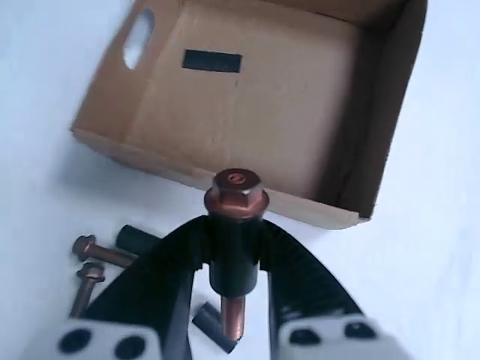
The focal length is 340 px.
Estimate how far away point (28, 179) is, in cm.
27.4
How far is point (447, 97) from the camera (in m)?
0.28
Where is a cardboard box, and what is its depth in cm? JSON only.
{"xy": [247, 112], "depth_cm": 27.7}
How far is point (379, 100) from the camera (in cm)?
26.0
